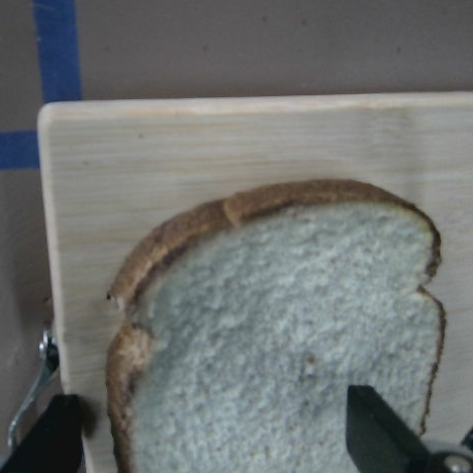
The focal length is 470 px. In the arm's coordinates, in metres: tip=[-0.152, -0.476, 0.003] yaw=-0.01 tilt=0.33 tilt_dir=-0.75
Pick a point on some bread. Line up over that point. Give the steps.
Bread: at (285, 321)
Where the gripper would land: (210, 402)
Offset right in the image ≈ 0.014 m
Offset up in the image ≈ 0.041 m
Image right, in the arm's axes = (cos(yaw), sin(yaw)) = (cos(-0.01), sin(-0.01)) = (1.000, -0.010)
Image up, in the arm's axes = (-sin(yaw), cos(yaw)) = (0.010, 1.000)
Move = offset right × image right + offset up × image up = 0.014 × (1.000, -0.010) + 0.041 × (0.010, 1.000) = (0.014, 0.041) m
New position = tip + move = (-0.152, -0.476) + (0.014, 0.041) = (-0.138, -0.435) m
Length of the move = √(0.014² + 0.041²) = 0.043 m
Already lined up (within 0.02 m)? 0.043 ≥ 0.02, so no
